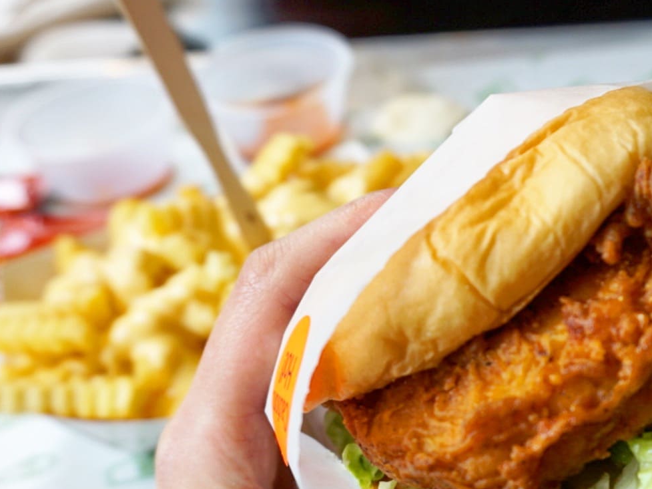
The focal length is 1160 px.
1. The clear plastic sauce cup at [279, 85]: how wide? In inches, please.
3.0 inches
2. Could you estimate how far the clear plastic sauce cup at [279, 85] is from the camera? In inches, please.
23.8 inches
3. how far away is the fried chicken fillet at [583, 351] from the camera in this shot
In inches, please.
9.2 inches
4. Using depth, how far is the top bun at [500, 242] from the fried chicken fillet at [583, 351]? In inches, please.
1.1 inches
